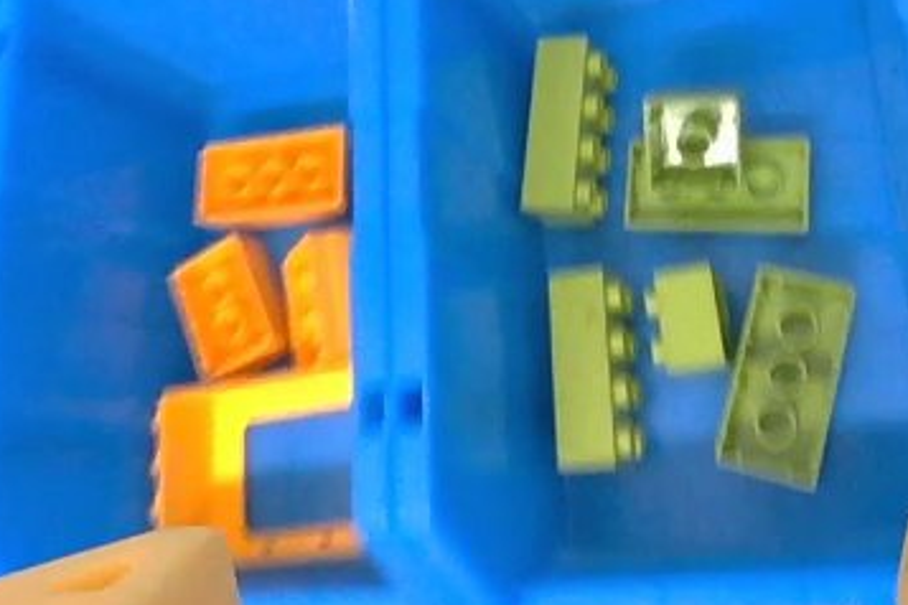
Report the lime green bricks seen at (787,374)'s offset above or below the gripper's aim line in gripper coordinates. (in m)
down 0.118 m
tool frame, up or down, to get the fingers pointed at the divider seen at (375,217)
down
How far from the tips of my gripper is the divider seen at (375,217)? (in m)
about 0.192 m
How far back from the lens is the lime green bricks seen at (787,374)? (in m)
about 0.320 m
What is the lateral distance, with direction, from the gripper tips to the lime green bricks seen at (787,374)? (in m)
right 0.074 m
